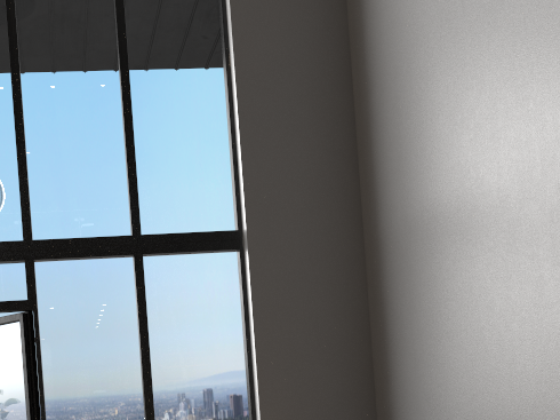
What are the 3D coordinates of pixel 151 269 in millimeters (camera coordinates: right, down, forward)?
(-1037, 473, 8100)

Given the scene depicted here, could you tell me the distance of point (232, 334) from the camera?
8132 mm

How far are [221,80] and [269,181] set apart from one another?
97cm

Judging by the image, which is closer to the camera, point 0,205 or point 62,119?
point 0,205

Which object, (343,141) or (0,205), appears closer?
(0,205)

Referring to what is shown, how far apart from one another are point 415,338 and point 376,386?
3.36ft

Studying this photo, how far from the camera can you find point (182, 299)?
810 cm

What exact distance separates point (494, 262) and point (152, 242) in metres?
3.14

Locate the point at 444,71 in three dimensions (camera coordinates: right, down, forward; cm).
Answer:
(101, -83, 658)

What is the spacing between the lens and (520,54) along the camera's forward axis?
5552 millimetres

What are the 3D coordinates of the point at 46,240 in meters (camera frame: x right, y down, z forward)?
(-1.83, 0.23, 7.86)

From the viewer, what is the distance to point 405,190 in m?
7.28

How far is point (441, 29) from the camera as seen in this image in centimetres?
661

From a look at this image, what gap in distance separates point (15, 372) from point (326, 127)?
10.5 ft

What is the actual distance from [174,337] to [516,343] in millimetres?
3290

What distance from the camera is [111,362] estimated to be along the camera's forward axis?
788 cm

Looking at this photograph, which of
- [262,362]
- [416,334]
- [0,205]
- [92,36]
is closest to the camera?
[0,205]

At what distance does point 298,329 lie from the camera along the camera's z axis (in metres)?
7.98

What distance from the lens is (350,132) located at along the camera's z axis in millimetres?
8390

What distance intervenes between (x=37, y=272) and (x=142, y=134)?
1409 millimetres

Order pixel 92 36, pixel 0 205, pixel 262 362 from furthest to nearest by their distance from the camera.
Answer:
pixel 92 36, pixel 262 362, pixel 0 205

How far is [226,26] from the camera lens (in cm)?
852

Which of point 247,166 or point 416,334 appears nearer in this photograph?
point 416,334
